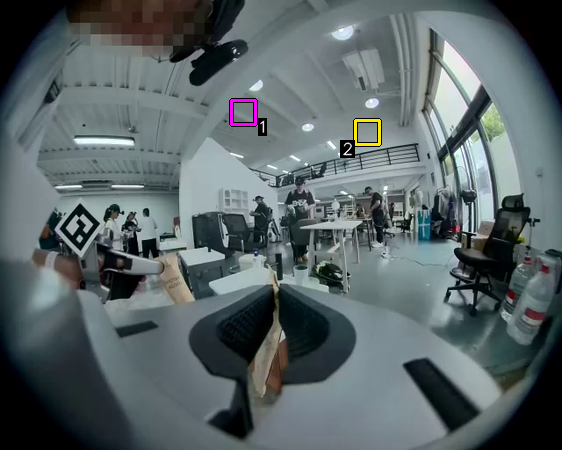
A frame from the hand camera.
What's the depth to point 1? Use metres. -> 4.79
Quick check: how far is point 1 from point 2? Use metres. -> 5.40
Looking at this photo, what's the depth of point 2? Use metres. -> 4.34
